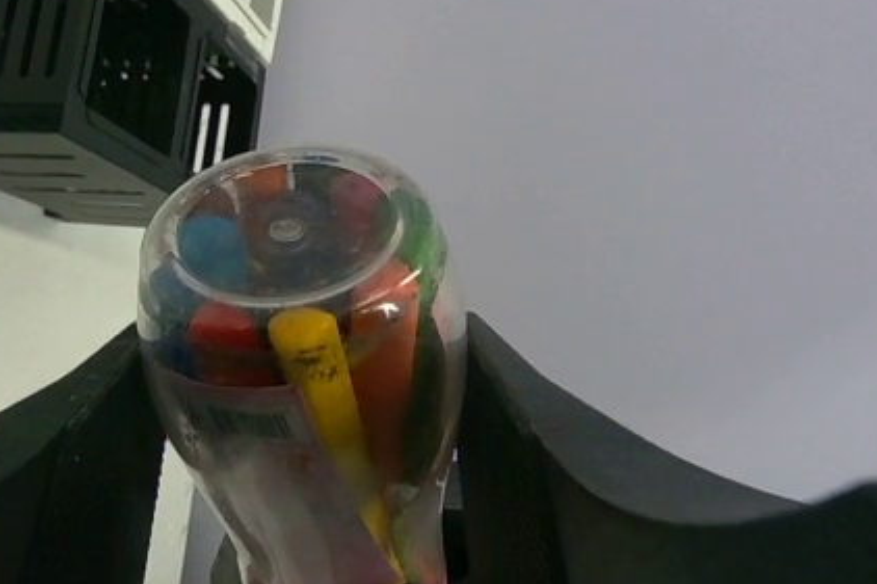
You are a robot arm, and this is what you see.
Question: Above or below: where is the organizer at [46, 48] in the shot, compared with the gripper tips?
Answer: In the shot, the organizer at [46, 48] is above the gripper tips.

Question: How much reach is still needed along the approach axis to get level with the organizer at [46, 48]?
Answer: It's 0.203 meters.

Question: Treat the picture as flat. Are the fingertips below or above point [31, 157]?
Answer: The fingertips appear below point [31, 157] in the picture.

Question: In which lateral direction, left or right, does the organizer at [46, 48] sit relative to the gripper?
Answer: Confirmed: left.

